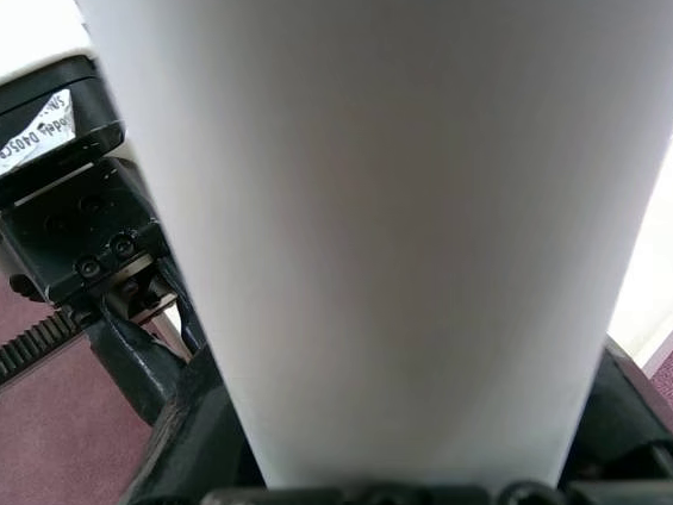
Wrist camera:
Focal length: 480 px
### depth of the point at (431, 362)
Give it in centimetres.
5.6 centimeters

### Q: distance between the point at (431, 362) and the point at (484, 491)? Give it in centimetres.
1.9 centimeters

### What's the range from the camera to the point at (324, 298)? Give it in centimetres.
5.4 centimeters

